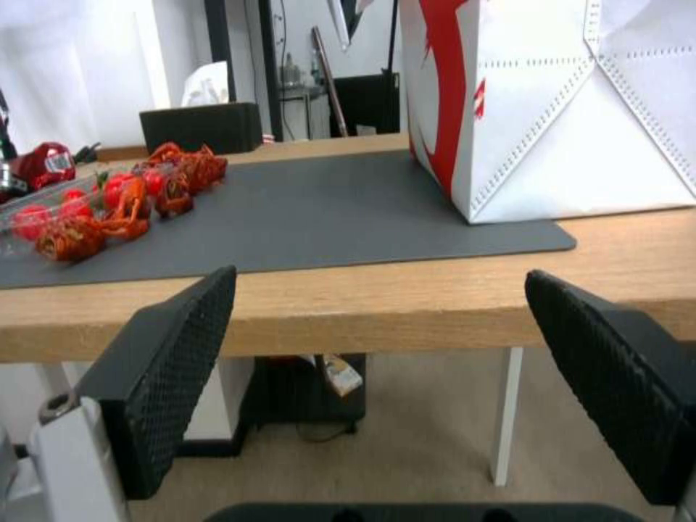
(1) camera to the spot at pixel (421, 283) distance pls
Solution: 22.1cm
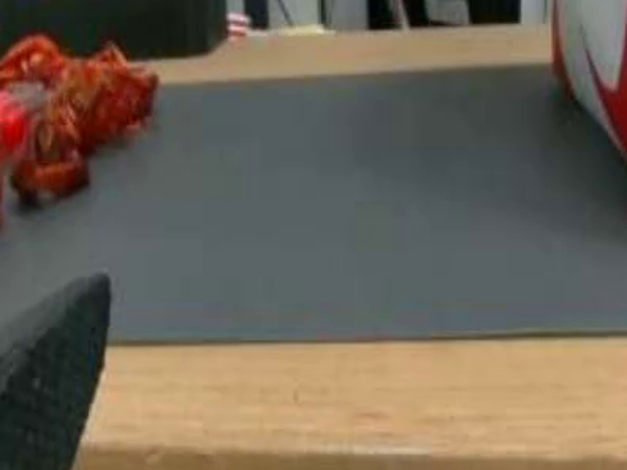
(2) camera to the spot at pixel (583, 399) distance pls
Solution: 21.1cm
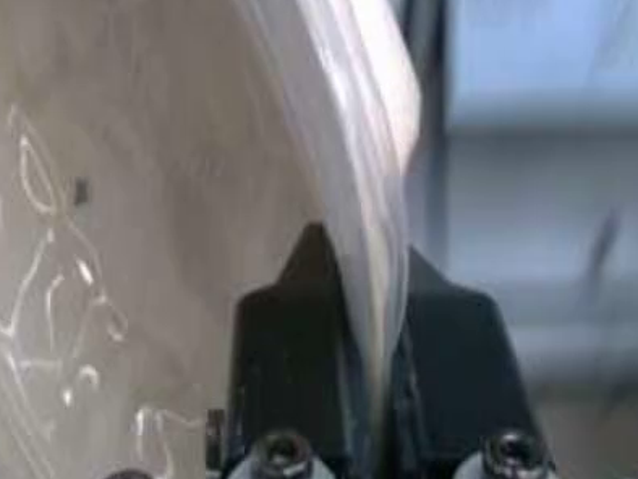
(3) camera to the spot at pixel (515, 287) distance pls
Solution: 287.9cm
